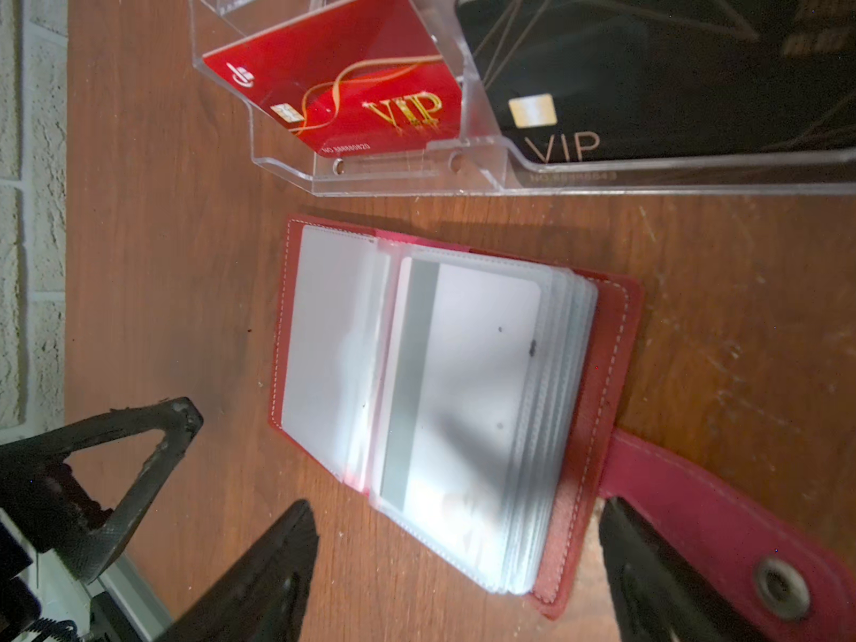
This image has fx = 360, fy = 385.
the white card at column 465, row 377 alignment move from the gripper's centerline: right: 0.4 cm and up: 1.8 cm
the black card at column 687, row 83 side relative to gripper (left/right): right
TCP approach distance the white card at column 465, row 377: 3.3 cm
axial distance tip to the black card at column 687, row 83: 2.6 cm
